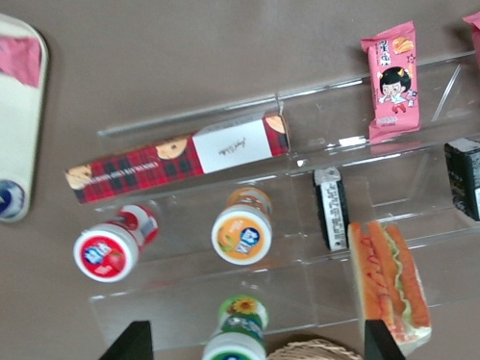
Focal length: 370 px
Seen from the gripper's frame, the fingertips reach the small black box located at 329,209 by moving 5 centimeters to the right, 1 centimeter up and 21 centimeters forward.
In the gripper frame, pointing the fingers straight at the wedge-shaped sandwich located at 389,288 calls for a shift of 9 centimeters to the right and 4 centimeters down.
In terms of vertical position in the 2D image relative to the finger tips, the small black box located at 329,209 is further up.
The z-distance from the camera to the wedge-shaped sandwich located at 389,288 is 30 centimeters.
